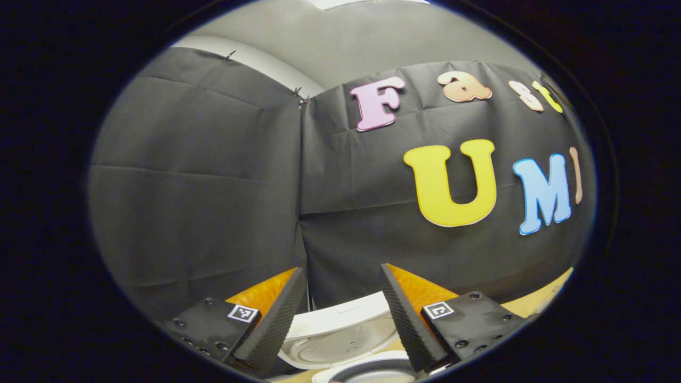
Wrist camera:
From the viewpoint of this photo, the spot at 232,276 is 46.2 cm away.
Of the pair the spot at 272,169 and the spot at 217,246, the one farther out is the spot at 272,169.
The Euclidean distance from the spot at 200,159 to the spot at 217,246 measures 35.7 cm.
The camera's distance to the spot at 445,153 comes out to 51.9 cm.
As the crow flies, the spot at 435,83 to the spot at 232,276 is 130.4 cm.
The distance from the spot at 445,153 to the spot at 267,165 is 75.5 cm.
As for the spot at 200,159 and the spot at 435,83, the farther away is the spot at 435,83.
